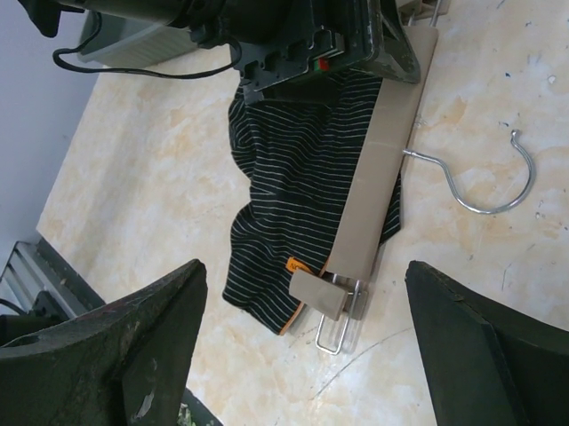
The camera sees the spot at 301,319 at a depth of 28.4 cm.
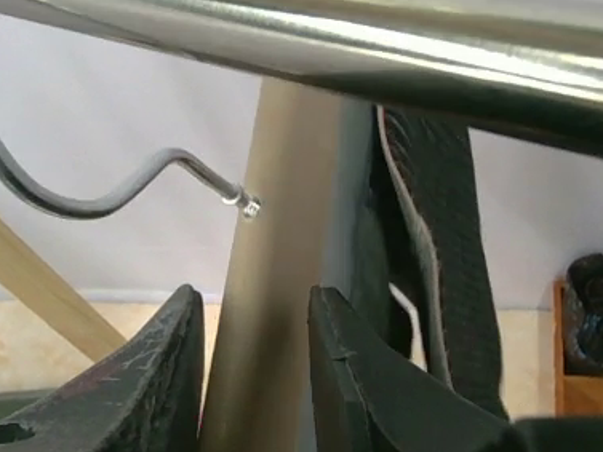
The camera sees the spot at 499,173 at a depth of 50.2 cm.
